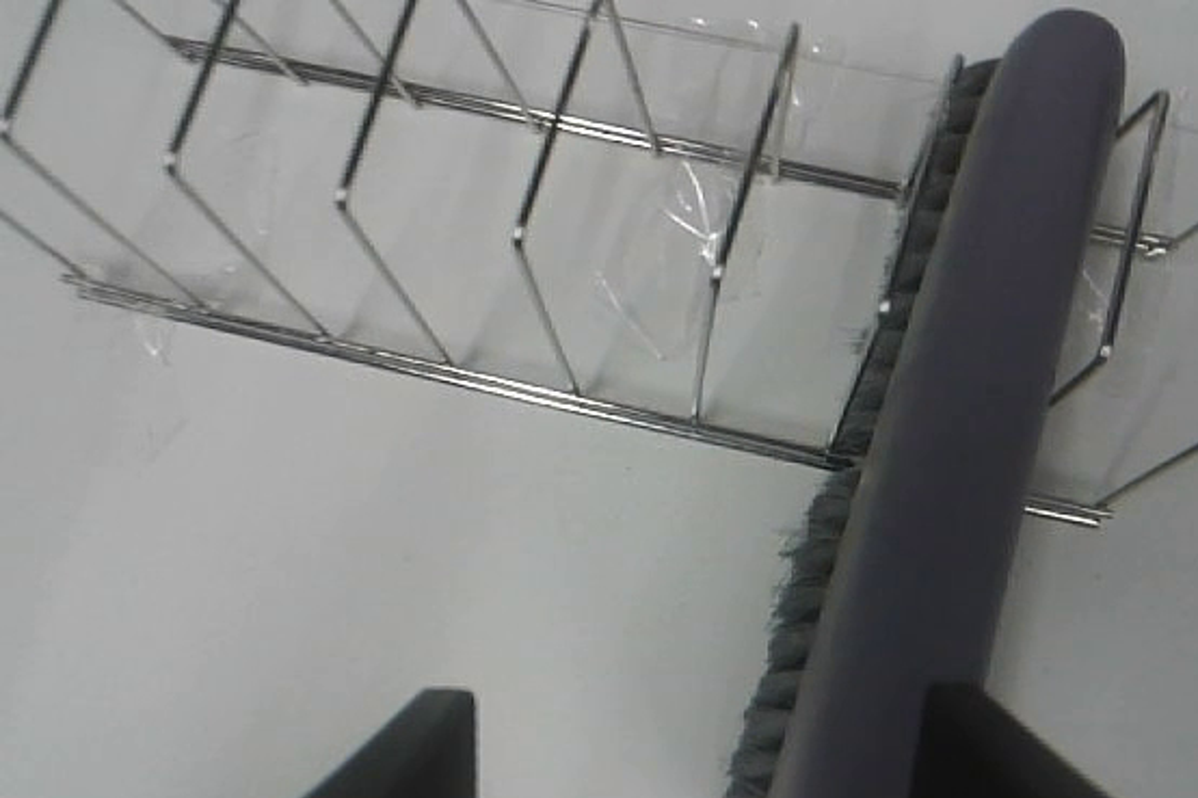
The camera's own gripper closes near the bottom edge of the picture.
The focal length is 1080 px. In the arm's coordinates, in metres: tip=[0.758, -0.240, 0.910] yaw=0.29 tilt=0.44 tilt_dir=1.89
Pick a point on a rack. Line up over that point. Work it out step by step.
Rack: at (165, 301)
Spot straight below the gripper: (685, 640)
Offset right in the picture: about -0.152 m
Offset up in the picture: about 0.098 m
Picture right, in the arm's axes = (cos(yaw), sin(yaw)) = (cos(0.29), sin(0.29)) = (0.958, 0.286)
Picture up, in the arm's axes = (-sin(yaw), cos(yaw)) = (-0.286, 0.958)
Move = offset right * picture right + offset up * picture up = -0.152 * (0.958, 0.286) + 0.098 * (-0.286, 0.958) = (-0.174, 0.050) m
New position = tip + move = (0.758, -0.240) + (-0.174, 0.050) = (0.584, -0.190) m
Distance to move = sqrt((-0.174)^2 + 0.050^2) = 0.181 m
Lined up already (within 0.02 m)? 0.181 >= 0.02, so no
